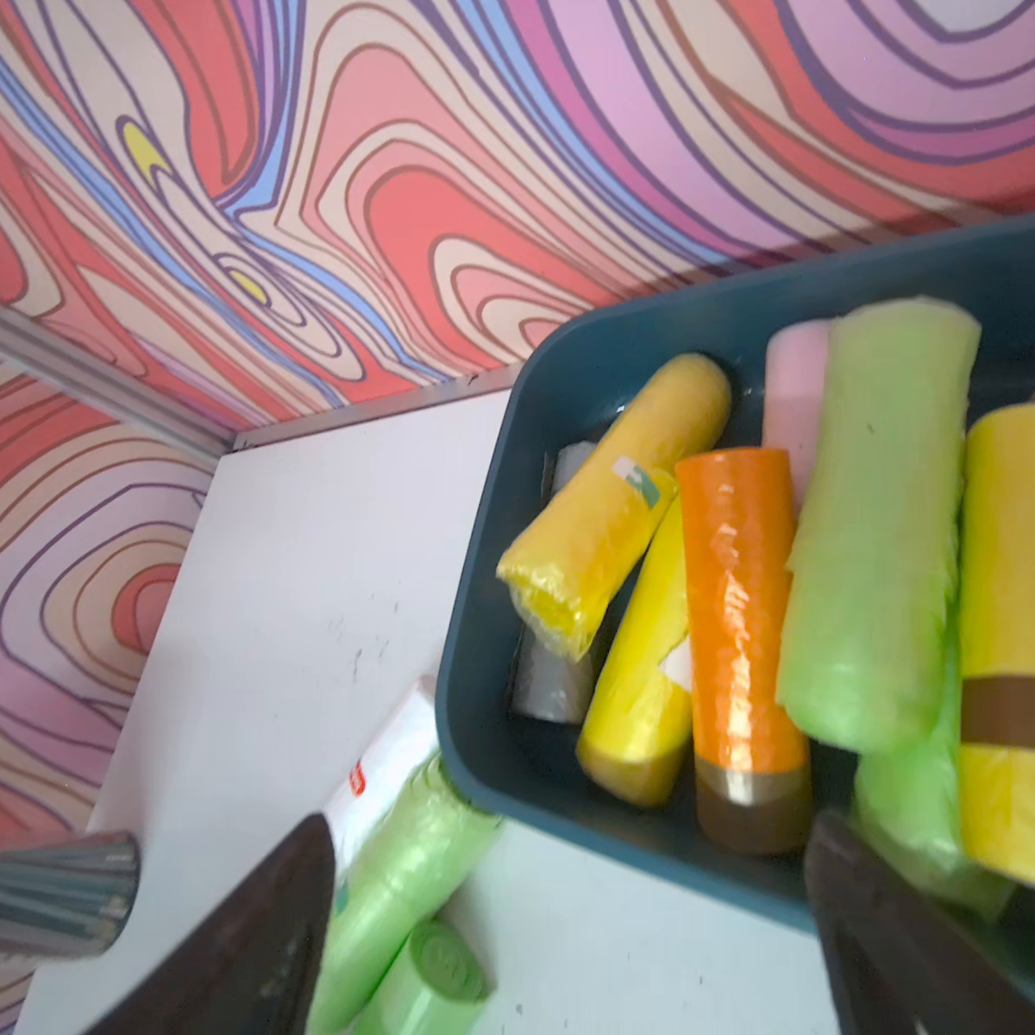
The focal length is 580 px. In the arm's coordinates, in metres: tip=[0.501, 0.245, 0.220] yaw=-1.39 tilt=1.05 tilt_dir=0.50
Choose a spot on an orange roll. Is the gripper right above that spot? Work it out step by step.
Orange roll: at (754, 795)
Going straight down, the gripper lands at: (778, 859)
Offset right in the picture ~ -0.005 m
Offset up in the picture ~ 0.020 m
Picture right, in the arm's axes = (cos(yaw), sin(yaw)) = (cos(-1.39), sin(-1.39)) = (0.180, -0.984)
Picture up, in the arm's axes = (-sin(yaw), cos(yaw)) = (0.984, 0.180)
Move = offset right * picture right + offset up * picture up = -0.005 * (0.180, -0.984) + 0.020 * (0.984, 0.180) = (0.019, 0.009) m
Goal = tip + move = (0.501, 0.245) + (0.019, 0.009) = (0.520, 0.254) m
Distance to move = sqrt(0.019**2 + 0.009**2) = 0.021 m
Lined up (within 0.02 m)? 0.021 >= 0.02, so no
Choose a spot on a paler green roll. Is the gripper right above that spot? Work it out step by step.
Paler green roll: at (875, 551)
Going straight down, the gripper lands at: (778, 859)
Offset right in the picture ~ 0.056 m
Offset up in the picture ~ 0.086 m
Picture right, in the arm's axes = (cos(yaw), sin(yaw)) = (cos(-1.39), sin(-1.39)) = (0.180, -0.984)
Picture up, in the arm's axes = (-sin(yaw), cos(yaw)) = (0.984, 0.180)
Move = offset right * picture right + offset up * picture up = 0.056 * (0.180, -0.984) + 0.086 * (0.984, 0.180) = (0.095, -0.040) m
Goal = tip + move = (0.501, 0.245) + (0.095, -0.040) = (0.596, 0.205) m
Distance to move = sqrt(0.095**2 + (-0.040)**2) = 0.103 m
Lined up (within 0.02 m)? 0.103 >= 0.02, so no
